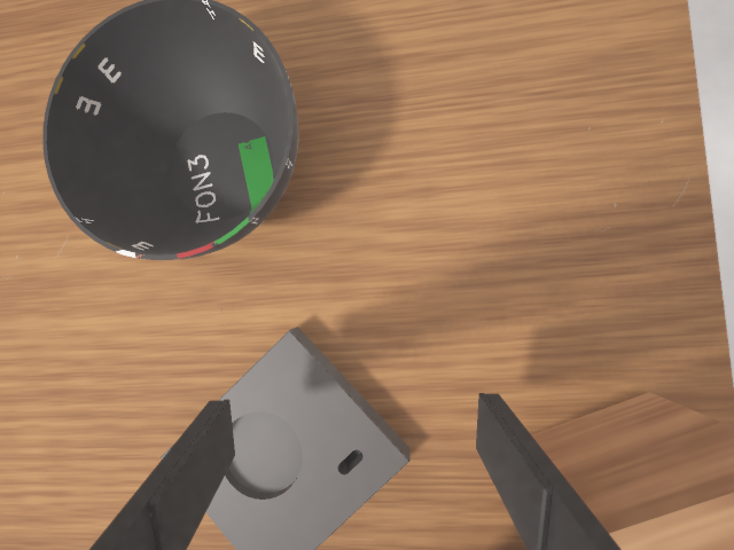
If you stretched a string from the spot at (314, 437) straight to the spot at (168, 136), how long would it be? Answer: 14.4 cm
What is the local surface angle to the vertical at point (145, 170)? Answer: 41°
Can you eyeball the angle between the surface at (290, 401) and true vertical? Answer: 90°
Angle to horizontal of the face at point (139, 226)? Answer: 60°
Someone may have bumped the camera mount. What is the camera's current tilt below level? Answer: 84°
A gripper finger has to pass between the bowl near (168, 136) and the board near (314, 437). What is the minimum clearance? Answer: 4.0 cm
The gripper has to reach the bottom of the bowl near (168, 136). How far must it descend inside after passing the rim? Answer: 3.5 cm
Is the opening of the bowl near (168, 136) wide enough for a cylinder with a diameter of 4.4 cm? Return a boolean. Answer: true
